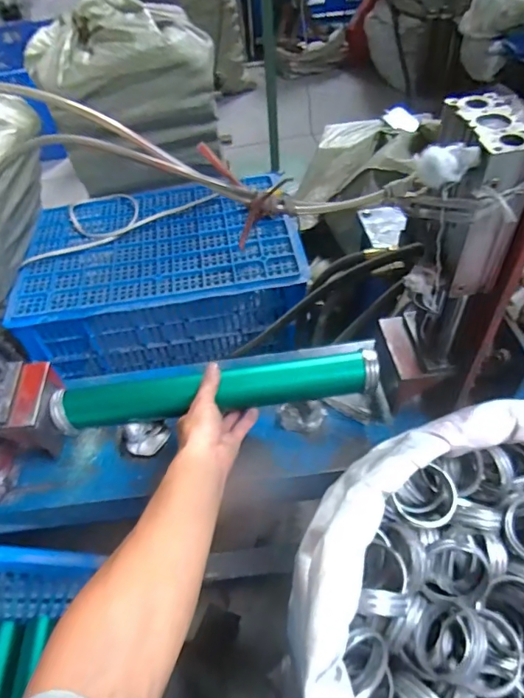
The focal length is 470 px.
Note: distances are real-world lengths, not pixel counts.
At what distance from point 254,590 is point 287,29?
253.8 centimetres

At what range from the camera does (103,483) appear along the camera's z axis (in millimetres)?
553

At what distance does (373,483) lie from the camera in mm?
388

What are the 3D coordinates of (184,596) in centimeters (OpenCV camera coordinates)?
(-6.1, 19.6, 36.1)

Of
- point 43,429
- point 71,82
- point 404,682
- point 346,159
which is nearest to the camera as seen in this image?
point 404,682

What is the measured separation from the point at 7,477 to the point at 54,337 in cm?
46.8

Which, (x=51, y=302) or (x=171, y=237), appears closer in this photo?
(x=51, y=302)

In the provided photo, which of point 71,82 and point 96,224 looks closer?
point 71,82

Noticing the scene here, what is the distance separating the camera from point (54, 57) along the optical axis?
37.53 inches

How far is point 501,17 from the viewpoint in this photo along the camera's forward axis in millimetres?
1588

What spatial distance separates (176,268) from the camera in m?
1.003

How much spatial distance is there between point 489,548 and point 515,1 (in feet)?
5.899

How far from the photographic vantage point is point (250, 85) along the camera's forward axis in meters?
2.476

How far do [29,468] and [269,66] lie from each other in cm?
154.0

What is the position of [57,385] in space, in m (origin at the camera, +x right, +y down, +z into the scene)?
(-0.255, 0.045, 0.576)

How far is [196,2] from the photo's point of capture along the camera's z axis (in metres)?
2.048

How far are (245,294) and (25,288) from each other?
1.528 feet

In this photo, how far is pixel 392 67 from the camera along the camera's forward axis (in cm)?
228.1

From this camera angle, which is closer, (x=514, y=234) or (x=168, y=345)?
(x=514, y=234)

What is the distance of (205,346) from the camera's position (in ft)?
3.443

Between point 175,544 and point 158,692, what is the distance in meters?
0.102

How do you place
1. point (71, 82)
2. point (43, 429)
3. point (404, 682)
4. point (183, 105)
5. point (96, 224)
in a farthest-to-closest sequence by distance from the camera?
point (96, 224) > point (183, 105) > point (71, 82) > point (43, 429) > point (404, 682)

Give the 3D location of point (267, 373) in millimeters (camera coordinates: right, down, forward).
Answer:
(6, 30, 567)
